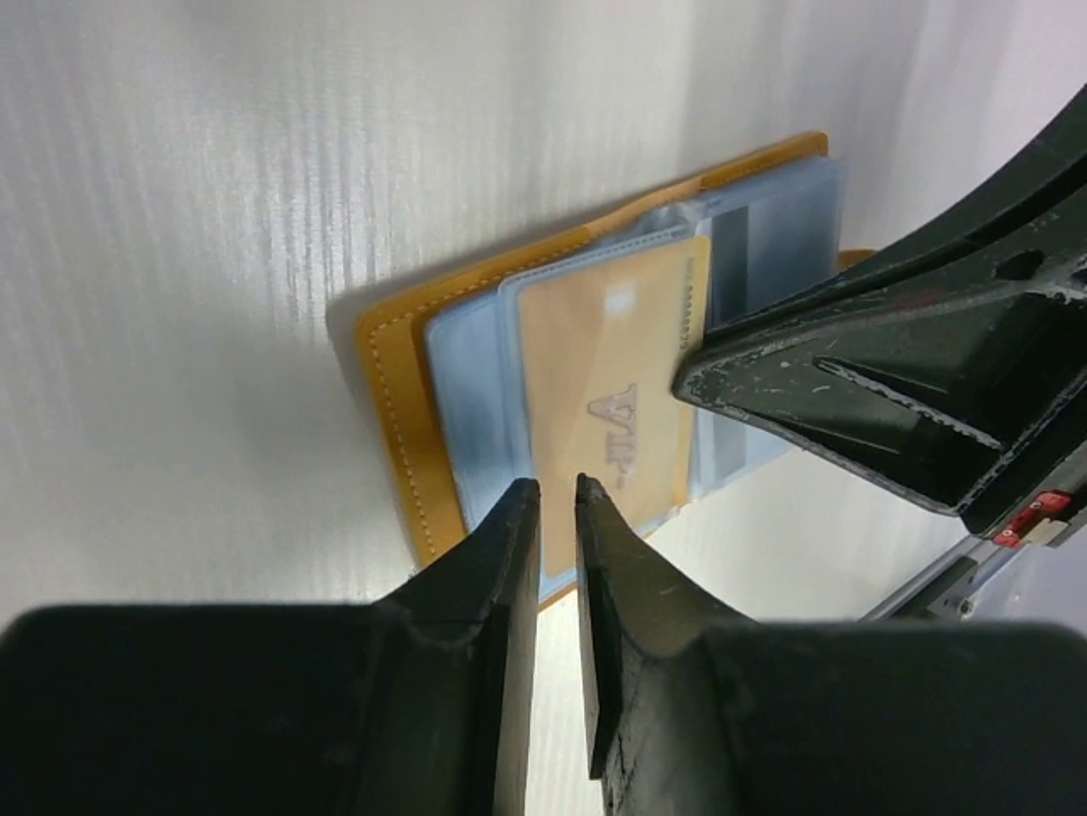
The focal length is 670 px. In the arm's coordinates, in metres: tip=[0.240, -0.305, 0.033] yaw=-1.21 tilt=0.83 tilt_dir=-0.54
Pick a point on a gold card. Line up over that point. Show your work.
Gold card: at (608, 327)
Going straight down, the gripper lands at: (521, 473)
Gap right in the picture ≈ 0.025 m
Gap up in the picture ≈ 0.032 m
Picture right, in the arm's axes = (cos(yaw), sin(yaw)) = (cos(-1.21), sin(-1.21)) = (0.353, -0.936)
Picture up, in the arm's axes = (-sin(yaw), cos(yaw)) = (0.936, 0.353)
Move = gap right * picture right + gap up * picture up = 0.025 * (0.353, -0.936) + 0.032 * (0.936, 0.353) = (0.039, -0.012) m
Target = tip + move = (0.240, -0.305) + (0.039, -0.012) = (0.279, -0.317) m
Distance to move = sqrt(0.039^2 + (-0.012)^2) = 0.041 m
Lined up already (within 0.02 m)? 0.041 >= 0.02, so no
